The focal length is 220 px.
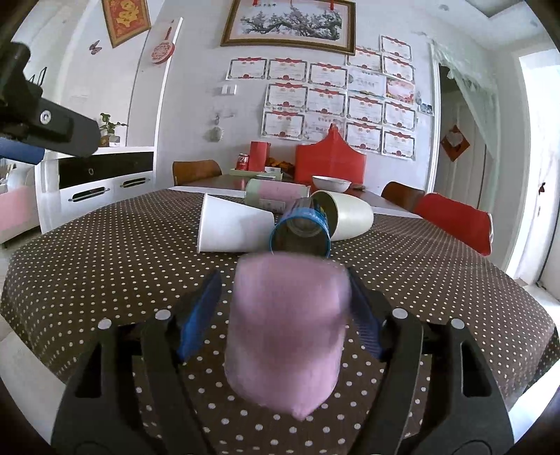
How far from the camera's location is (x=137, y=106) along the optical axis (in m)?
1.32

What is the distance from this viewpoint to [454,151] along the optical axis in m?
1.74

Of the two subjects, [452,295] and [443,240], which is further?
[443,240]

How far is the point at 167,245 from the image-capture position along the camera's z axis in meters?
0.26

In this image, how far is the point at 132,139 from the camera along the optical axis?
4.571 ft

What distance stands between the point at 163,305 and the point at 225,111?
147.3 centimetres

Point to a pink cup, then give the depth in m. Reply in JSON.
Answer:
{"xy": [287, 329], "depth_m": 0.082}

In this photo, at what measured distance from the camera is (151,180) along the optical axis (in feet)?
4.73

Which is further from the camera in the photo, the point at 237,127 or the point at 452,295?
the point at 237,127

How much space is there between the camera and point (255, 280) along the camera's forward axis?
9.4cm

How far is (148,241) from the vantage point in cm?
25.8

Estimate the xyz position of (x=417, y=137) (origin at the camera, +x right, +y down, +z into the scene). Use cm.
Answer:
(100.9, -58.1, 129.5)

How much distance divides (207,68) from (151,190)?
103.3cm

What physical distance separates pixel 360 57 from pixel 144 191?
1870 mm

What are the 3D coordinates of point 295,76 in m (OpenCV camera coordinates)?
(0.096, -0.957, 1.257)

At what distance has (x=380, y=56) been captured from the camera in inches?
45.11

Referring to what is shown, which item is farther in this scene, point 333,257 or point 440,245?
point 440,245

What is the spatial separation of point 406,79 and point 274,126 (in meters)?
1.10
